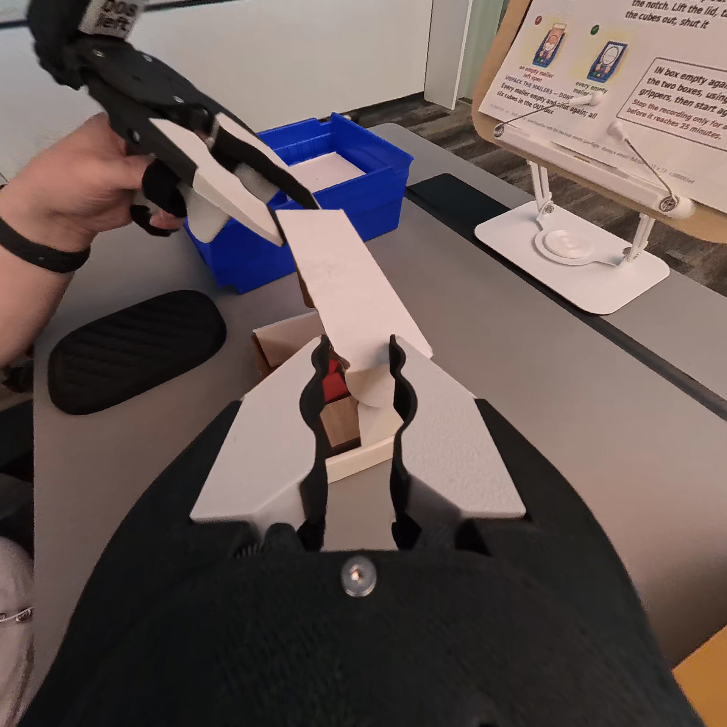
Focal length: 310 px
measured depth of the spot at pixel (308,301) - 23.9 cm.
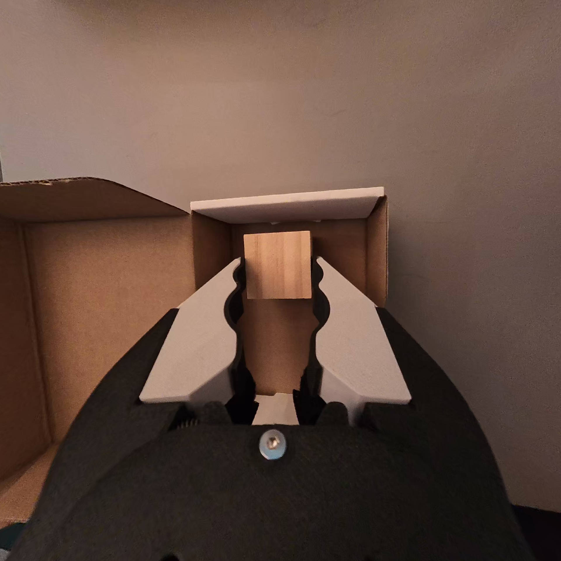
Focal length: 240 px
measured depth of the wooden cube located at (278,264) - 13.8 cm.
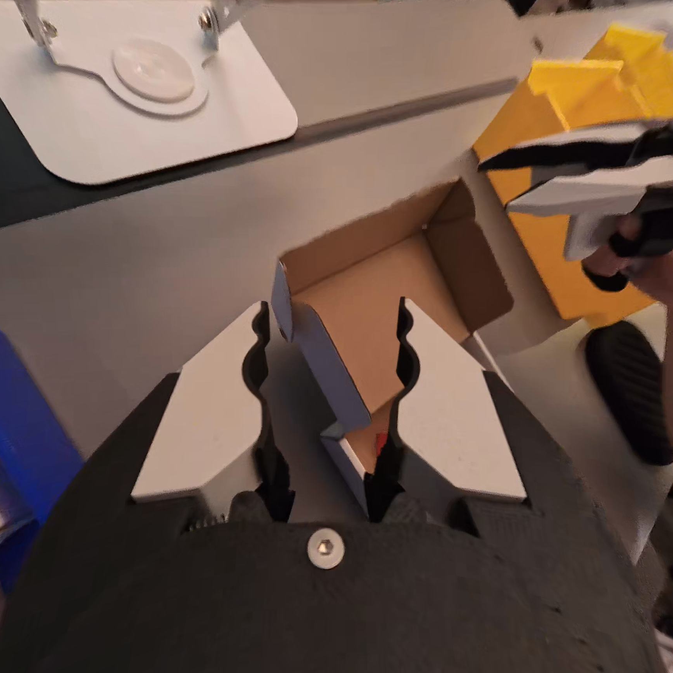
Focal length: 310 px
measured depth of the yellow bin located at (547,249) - 39.0 cm.
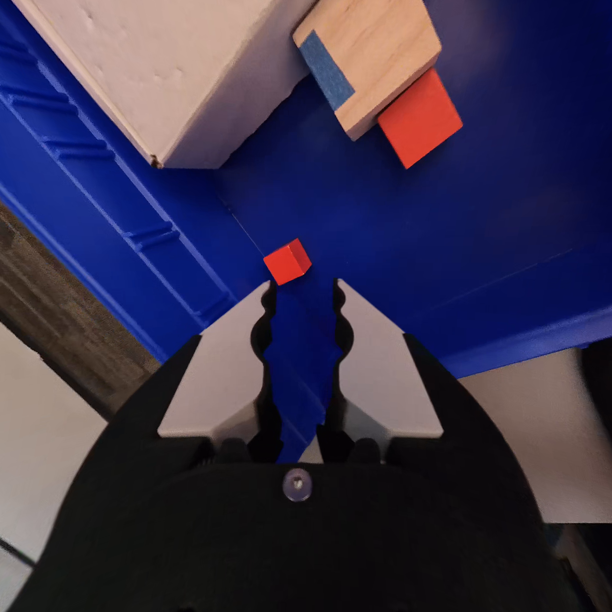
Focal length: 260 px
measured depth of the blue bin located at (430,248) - 15.4 cm.
